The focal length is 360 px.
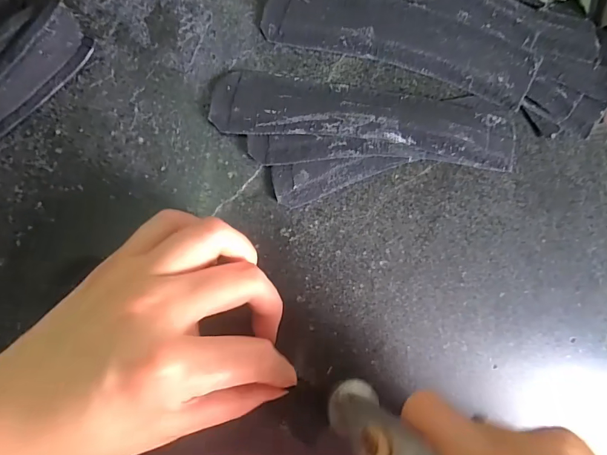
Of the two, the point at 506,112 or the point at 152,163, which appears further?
the point at 506,112

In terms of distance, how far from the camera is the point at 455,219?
232mm

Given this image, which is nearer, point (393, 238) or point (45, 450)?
point (45, 450)

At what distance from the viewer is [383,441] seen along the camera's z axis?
0.14 m

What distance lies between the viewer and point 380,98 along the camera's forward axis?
22.2cm

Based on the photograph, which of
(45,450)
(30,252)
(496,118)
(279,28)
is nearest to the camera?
(45,450)

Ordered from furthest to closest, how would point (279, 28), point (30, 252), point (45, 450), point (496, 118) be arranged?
1. point (496, 118)
2. point (279, 28)
3. point (30, 252)
4. point (45, 450)

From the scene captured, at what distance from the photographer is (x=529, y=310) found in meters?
0.24

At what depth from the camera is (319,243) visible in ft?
0.71

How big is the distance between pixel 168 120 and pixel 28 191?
8.0 cm

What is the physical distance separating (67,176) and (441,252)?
0.22 metres

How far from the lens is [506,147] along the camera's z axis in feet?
0.78

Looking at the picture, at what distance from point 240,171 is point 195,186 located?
2.7cm

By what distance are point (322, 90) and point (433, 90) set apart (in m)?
0.07

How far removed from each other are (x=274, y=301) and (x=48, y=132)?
0.15 meters

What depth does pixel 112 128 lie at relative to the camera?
0.20m

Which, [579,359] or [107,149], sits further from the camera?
[579,359]

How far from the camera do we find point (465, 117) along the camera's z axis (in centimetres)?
23.0

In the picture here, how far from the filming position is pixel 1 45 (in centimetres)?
17.9

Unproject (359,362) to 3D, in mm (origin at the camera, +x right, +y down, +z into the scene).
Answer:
(34, 81, 217)

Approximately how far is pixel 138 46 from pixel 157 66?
0.56 inches

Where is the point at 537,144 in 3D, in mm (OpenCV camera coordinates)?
(158, -56, 245)

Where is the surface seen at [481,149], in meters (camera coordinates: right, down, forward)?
(0.113, -0.050, 0.230)
